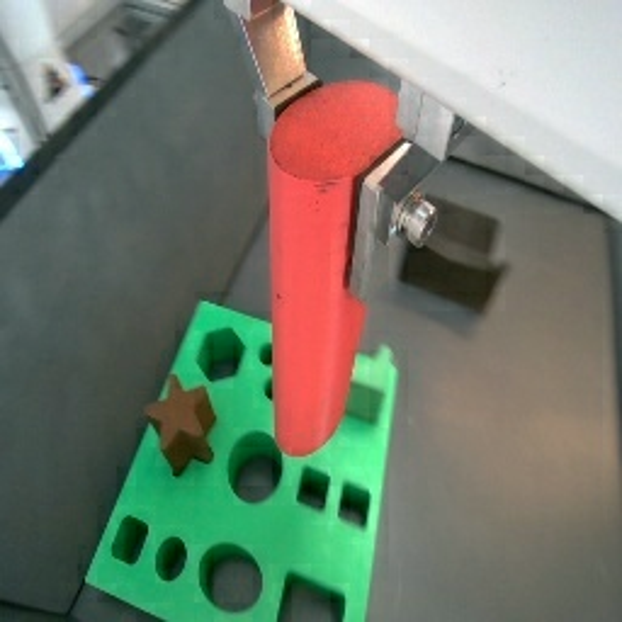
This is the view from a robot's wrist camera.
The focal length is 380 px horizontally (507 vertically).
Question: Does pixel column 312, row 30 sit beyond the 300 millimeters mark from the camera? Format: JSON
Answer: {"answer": true}

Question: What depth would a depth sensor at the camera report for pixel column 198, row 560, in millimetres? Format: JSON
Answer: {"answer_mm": 324}

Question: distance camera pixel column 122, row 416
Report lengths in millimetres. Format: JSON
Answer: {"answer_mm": 396}

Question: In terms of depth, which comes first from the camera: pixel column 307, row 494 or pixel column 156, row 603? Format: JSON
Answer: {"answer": "pixel column 156, row 603"}

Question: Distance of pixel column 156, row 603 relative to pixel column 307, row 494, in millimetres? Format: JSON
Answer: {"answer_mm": 155}

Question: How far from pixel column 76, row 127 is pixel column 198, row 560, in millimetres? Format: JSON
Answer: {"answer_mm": 361}

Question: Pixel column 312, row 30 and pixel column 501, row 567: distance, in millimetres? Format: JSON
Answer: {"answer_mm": 658}

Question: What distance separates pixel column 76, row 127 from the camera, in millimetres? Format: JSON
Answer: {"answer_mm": 414}

